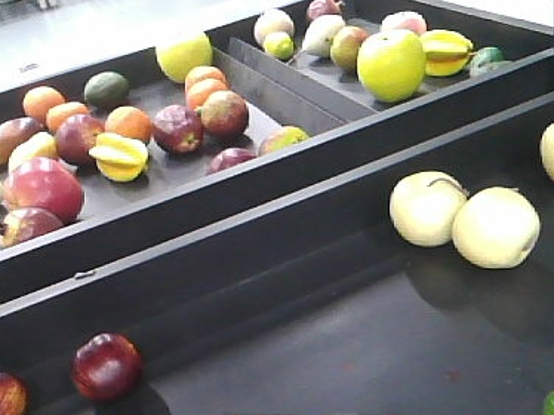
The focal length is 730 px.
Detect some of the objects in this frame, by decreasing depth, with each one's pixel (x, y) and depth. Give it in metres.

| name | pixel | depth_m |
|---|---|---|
| green apple | [179, 54] | 1.418 |
| orange fruit | [36, 104] | 1.360 |
| orange fruit | [57, 114] | 1.291 |
| orange fruit | [196, 74] | 1.271 |
| orange fruit | [197, 94] | 1.212 |
| orange fruit | [126, 120] | 1.164 |
| red apple | [76, 137] | 1.158 |
| red apple | [224, 114] | 1.146 |
| red apple | [178, 129] | 1.138 |
| green apple | [391, 65] | 1.125 |
| red apple | [45, 183] | 0.983 |
| green apple | [286, 135] | 0.968 |
| red apple | [105, 368] | 0.671 |

